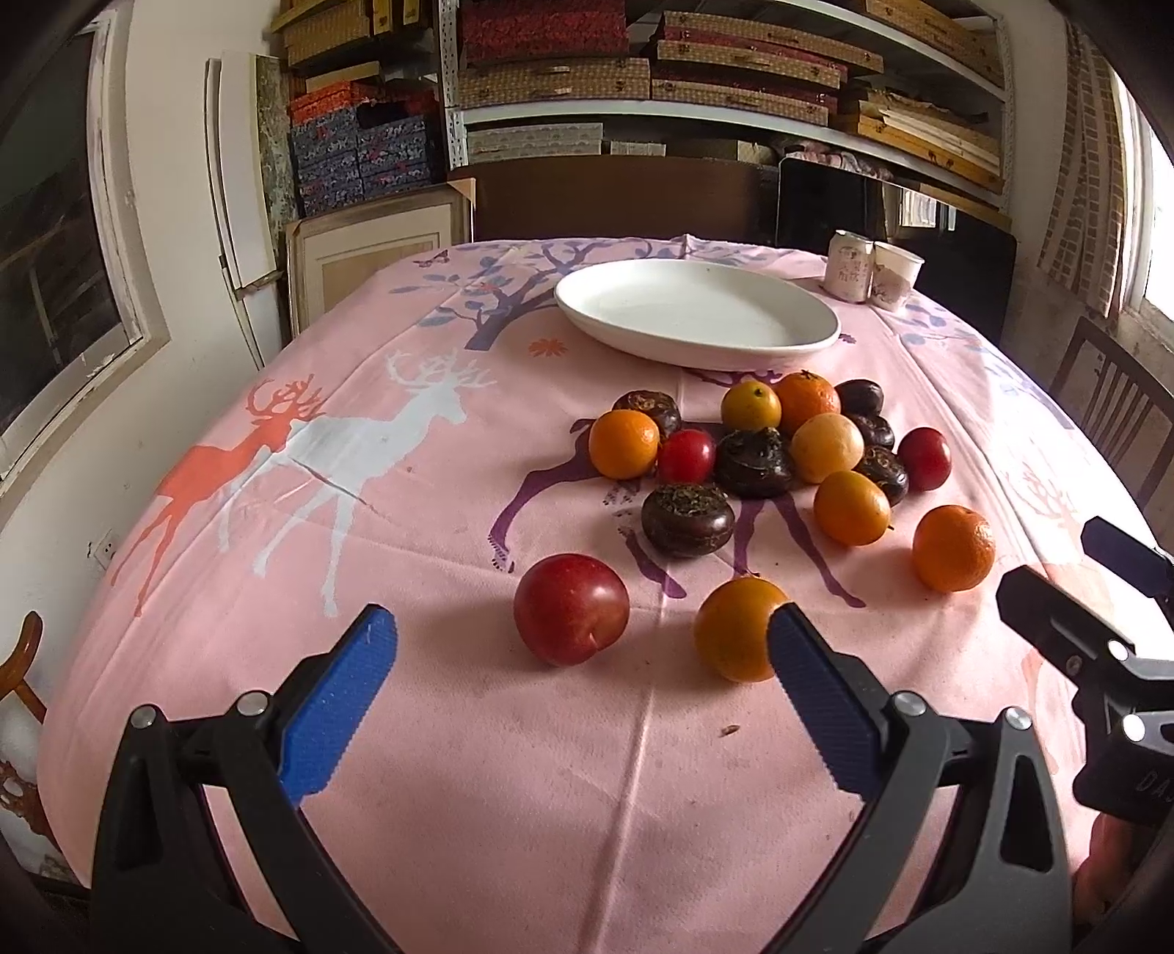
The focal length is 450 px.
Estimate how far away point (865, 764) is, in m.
0.057
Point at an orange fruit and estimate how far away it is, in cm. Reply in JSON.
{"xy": [952, 538], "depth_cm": 15.3}
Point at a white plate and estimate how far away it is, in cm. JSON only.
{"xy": [682, 312], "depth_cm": 40.5}
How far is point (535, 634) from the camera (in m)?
0.145
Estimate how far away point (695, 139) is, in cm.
104.7
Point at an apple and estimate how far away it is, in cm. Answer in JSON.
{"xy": [572, 607], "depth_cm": 14.3}
